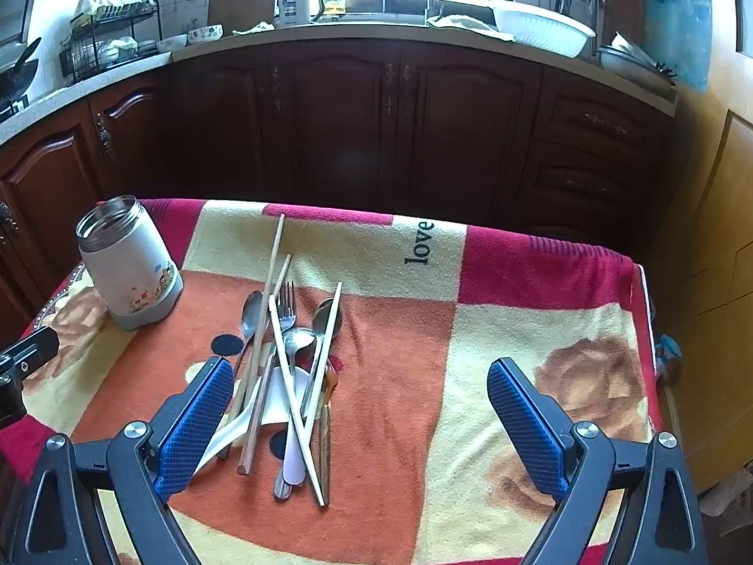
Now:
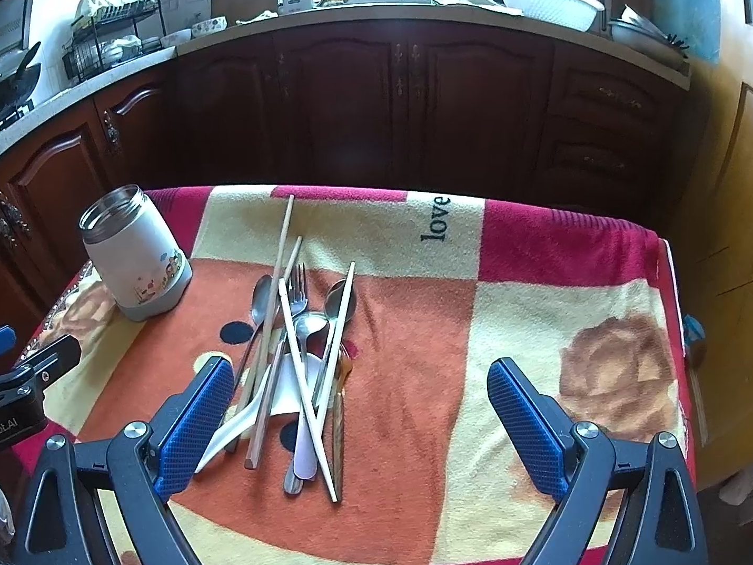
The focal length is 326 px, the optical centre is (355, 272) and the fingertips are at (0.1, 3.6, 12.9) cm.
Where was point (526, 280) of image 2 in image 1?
[503, 303]
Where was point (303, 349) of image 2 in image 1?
[292, 362]
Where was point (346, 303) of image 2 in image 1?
[333, 320]
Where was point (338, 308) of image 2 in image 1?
[325, 324]
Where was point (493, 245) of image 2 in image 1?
[473, 270]
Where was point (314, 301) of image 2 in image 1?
[302, 317]
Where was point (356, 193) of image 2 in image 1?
[344, 215]
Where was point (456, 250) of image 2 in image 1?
[438, 273]
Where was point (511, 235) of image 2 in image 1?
[490, 260]
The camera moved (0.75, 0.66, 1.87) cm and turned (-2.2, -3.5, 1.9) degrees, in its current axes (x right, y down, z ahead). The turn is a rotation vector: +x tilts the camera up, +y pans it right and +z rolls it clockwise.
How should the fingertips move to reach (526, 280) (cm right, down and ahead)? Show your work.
Match in image 1: (503, 303)
Lens distortion: too large to triangulate
Estimated depth ≈ 29.8 cm
Right of the camera ≈ 17.3 cm
Down from the camera ≈ 0.8 cm
From the fingertips = (right, down, depth) - fingertips = (17.3, 0.8, 29.8) - (0.1, 3.6, 12.9) = (17.2, -2.8, 16.9) cm
Between the fingers? no
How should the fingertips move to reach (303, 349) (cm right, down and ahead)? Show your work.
Match in image 1: (292, 362)
Lens distortion: too large to triangulate
Estimated depth ≈ 27.4 cm
Right of the camera ≈ -4.5 cm
Down from the camera ≈ 6.6 cm
From the fingertips = (right, down, depth) - fingertips = (-4.5, 6.6, 27.4) - (0.1, 3.6, 12.9) = (-4.6, 3.0, 14.5) cm
Between the fingers? no
